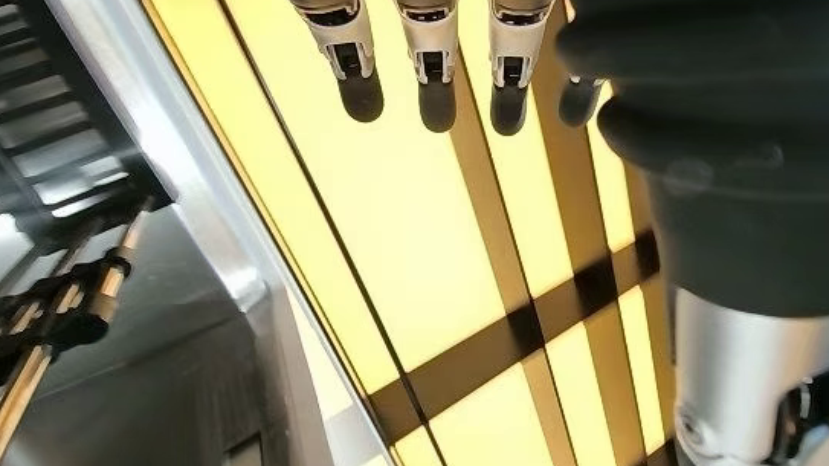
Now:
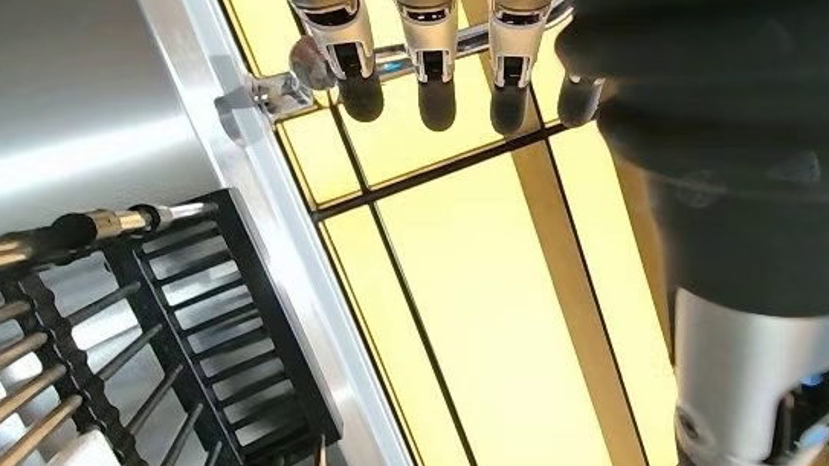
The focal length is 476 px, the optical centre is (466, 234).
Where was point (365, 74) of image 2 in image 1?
on the gripper
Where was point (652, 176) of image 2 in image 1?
on the gripper
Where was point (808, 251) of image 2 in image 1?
on the gripper
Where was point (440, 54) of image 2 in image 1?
on the gripper
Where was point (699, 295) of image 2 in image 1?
on the gripper
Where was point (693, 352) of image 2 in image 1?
on the gripper
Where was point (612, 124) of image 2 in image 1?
on the gripper
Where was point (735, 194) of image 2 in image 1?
on the gripper
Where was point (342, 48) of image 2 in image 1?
on the gripper
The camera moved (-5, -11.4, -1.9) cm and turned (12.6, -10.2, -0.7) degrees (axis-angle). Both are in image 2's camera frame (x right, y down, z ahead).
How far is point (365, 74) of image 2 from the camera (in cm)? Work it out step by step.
Same point in image 1: it moves with the camera, so can't triangulate
Estimated depth: about 15.7 cm
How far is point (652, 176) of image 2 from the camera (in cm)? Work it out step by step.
Same point in image 1: it moves with the camera, so can't triangulate
Estimated depth: about 5.8 cm
